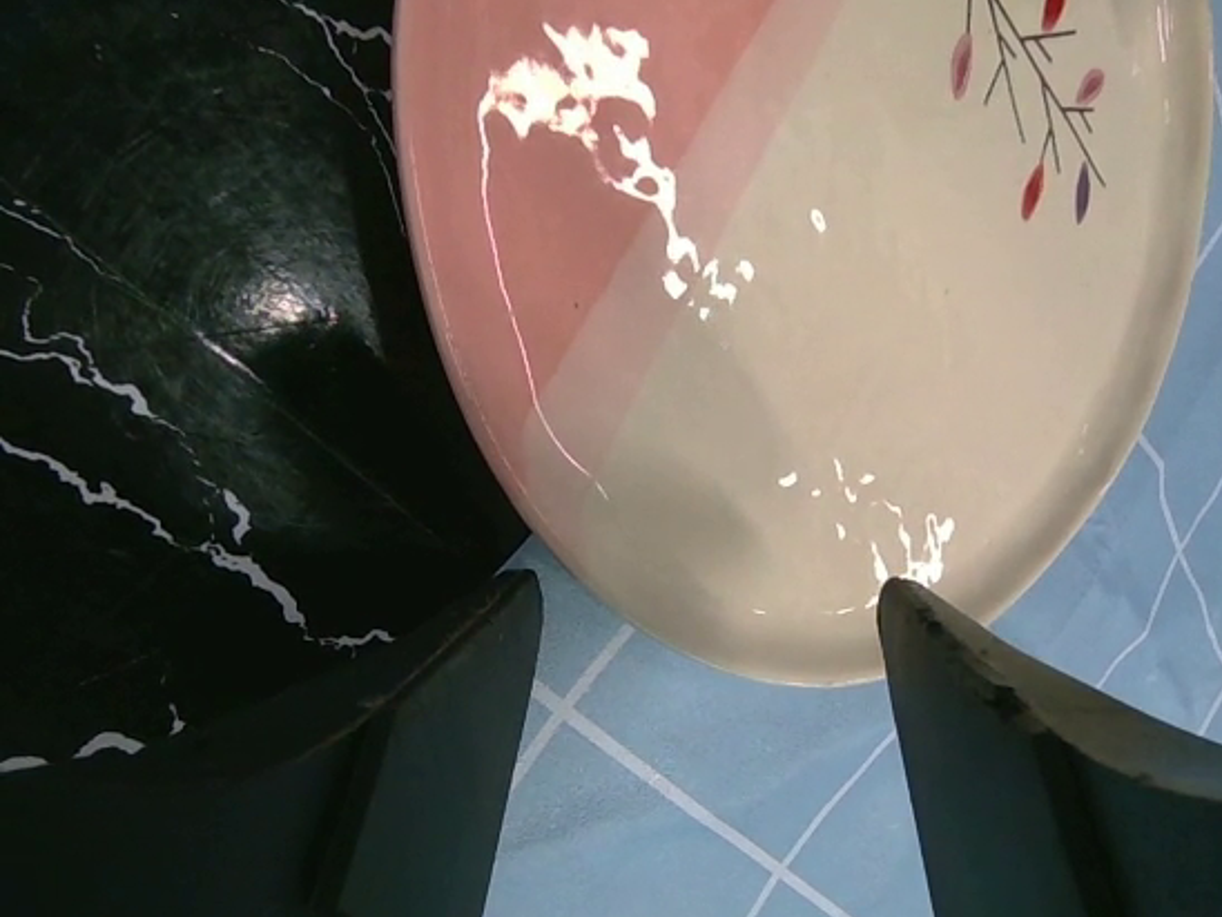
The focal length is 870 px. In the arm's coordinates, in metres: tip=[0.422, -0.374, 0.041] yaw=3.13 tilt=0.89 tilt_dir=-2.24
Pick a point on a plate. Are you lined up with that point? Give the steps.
Plate: pixel (806, 237)
Spot straight below the gripper: (676, 585)
Error right in the picture ~ 0.030 m
Error up in the picture ~ 0.061 m
Picture right, in the arm's axes = (cos(yaw), sin(yaw)) = (cos(3.13), sin(3.13)) = (-1.000, 0.012)
Picture up, in the arm's axes = (-sin(yaw), cos(yaw)) = (-0.012, -1.000)
Move = error right * picture right + error up * picture up = 0.030 * (-1.000, 0.012) + 0.061 * (-0.012, -1.000) = (-0.031, -0.061) m
Target = tip + move = (0.422, -0.374) + (-0.031, -0.061) = (0.391, -0.435) m
Length of the move = sqrt((-0.031)**2 + (-0.061)**2) = 0.068 m
Lined up (within 0.02 m)? 0.068 >= 0.02, so no
